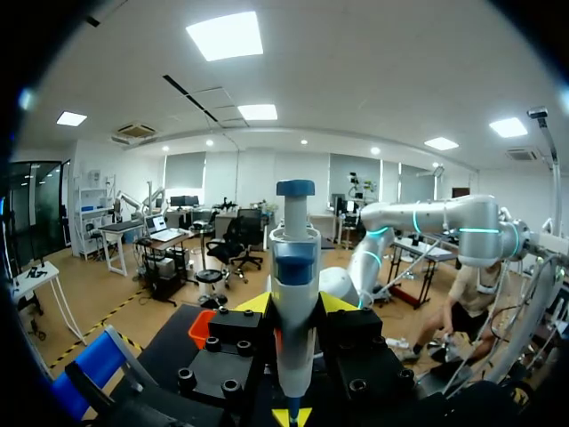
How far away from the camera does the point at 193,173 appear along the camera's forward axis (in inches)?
200.21

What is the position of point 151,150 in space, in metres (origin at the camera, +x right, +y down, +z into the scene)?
(-4.038, -2.042, 3.926)

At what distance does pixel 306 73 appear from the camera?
1607 mm

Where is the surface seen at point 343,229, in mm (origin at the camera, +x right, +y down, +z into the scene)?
(1315, 166, 4927)

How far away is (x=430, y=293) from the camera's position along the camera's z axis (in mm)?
2157

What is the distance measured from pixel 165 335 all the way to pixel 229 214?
12.389ft

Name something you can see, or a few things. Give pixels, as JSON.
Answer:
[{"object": "pipette", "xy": [293, 258]}]

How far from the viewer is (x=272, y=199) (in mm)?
5132

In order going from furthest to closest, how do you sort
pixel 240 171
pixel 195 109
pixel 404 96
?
pixel 240 171 > pixel 195 109 > pixel 404 96

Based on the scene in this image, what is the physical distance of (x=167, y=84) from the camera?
1427mm

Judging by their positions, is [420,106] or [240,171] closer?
[420,106]

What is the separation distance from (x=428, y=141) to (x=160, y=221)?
4.916m

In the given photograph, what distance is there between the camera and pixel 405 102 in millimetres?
1834

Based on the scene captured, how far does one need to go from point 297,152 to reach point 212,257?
3.580 meters

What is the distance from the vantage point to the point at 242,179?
5.042 meters

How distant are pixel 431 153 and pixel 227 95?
15.091ft

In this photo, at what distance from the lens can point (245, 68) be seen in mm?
1467

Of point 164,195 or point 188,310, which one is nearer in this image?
point 188,310
